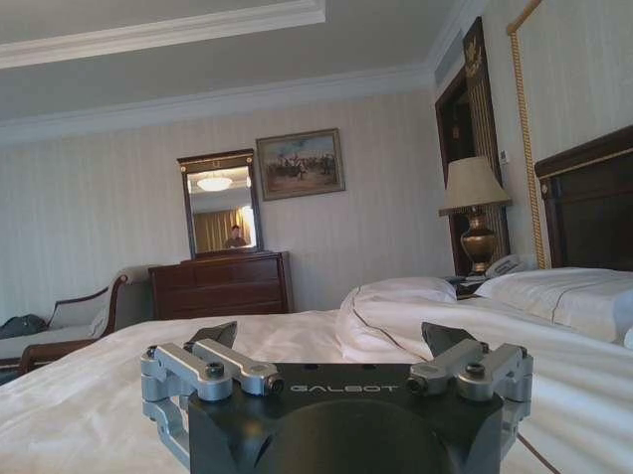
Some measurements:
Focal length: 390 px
Checking: how far is pixel <365, 83> from my camera right now? A rough figure will do. Answer: Around 355 cm
Camera-to-pixel <56, 282> range? A rough figure will do. Answer: Around 362 cm
From where this photo was taken, how far away is pixel <121, 152>? A rough figure will do. Answer: Around 362 cm
Depth of pixel <266, 249> from the viewer? A rough figure will do. Answer: Around 353 cm
